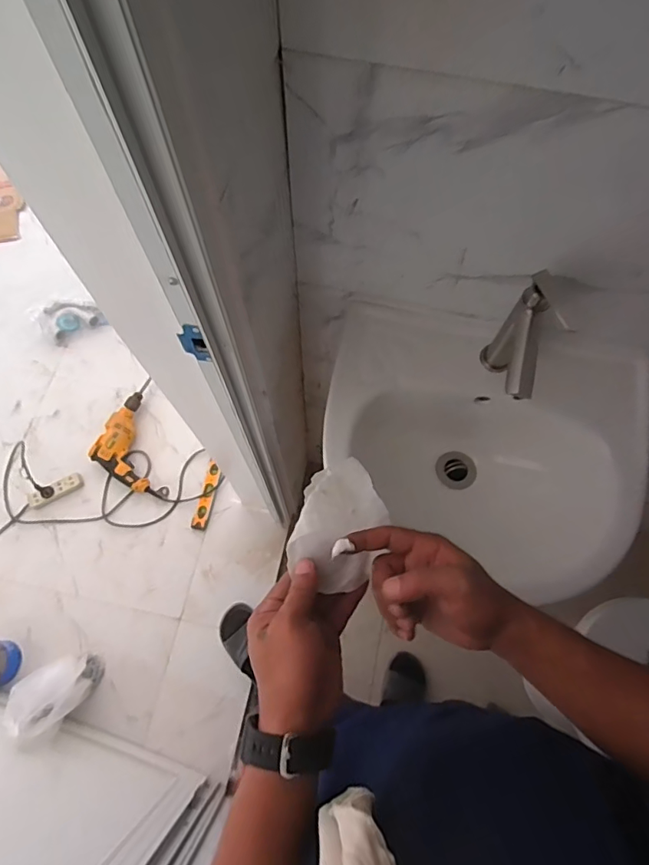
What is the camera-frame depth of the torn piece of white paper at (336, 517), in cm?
44.3
